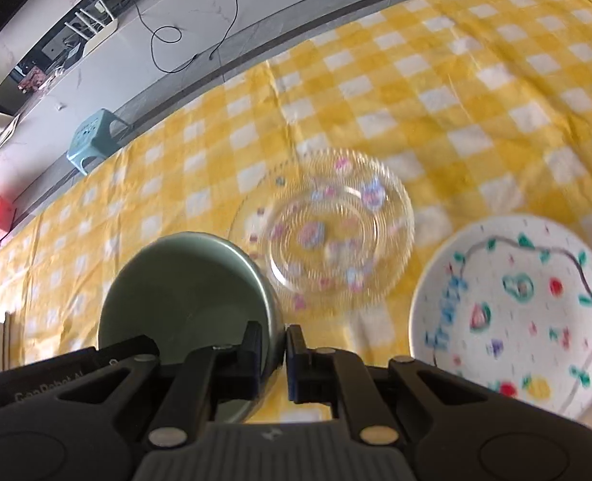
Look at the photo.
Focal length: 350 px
Of the spot at pixel x=422, y=399 and the bowl at x=184, y=294, the one sitting further away is the bowl at x=184, y=294.
Of the spot at pixel x=269, y=9 and the spot at pixel x=200, y=474, the shallower in depth is the spot at pixel x=200, y=474.
In camera coordinates, the spot at pixel x=178, y=52 has a depth of 124.5cm.
From the camera's viewpoint, the closer of the spot at pixel x=184, y=191 and the spot at pixel x=120, y=35 is the spot at pixel x=184, y=191.
In camera coordinates, the spot at pixel x=297, y=6 has a depth of 119.2cm.
The direct distance between the bowl at x=184, y=294 and the spot at pixel x=422, y=399 works out to 13.0cm.
